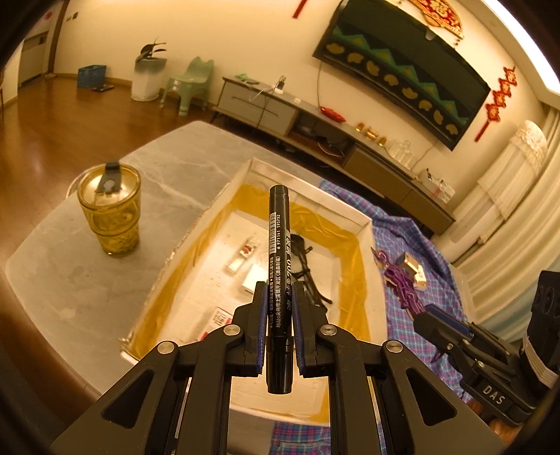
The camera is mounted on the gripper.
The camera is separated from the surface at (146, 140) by 47.7 in.
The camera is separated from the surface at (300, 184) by 12.7 in.
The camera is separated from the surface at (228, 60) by 56.0 in.
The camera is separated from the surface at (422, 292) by 18.5 in.
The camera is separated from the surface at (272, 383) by 3.6 in.
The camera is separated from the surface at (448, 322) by 5.2 in.
